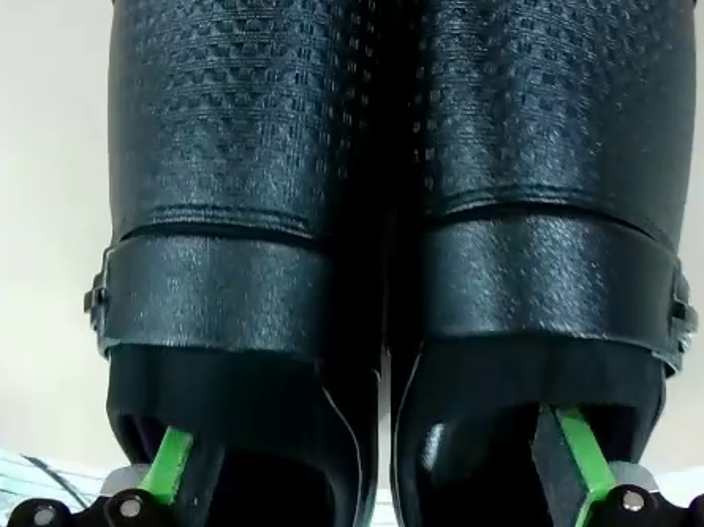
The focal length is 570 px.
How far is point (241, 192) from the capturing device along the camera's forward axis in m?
0.111

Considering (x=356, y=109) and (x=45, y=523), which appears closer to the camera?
(x=45, y=523)

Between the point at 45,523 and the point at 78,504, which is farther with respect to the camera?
the point at 78,504

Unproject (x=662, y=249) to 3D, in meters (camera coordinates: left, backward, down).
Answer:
(-0.066, -0.110, -0.003)

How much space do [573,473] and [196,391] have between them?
73 millimetres

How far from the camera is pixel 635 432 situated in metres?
0.102

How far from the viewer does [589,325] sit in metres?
0.101

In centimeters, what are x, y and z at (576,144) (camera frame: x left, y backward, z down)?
(-4.4, -10.5, -2.3)

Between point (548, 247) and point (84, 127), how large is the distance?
0.164 m

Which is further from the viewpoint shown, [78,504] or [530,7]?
[78,504]

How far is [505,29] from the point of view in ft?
0.349

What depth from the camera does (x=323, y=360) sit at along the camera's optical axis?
11.4 cm

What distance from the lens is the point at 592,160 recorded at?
0.105m

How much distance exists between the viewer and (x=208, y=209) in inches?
4.38

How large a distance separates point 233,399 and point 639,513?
0.077 meters

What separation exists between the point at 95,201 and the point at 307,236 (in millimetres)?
126

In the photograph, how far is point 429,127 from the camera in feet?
0.375

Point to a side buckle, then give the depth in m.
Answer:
(677, 309), 0.112 m
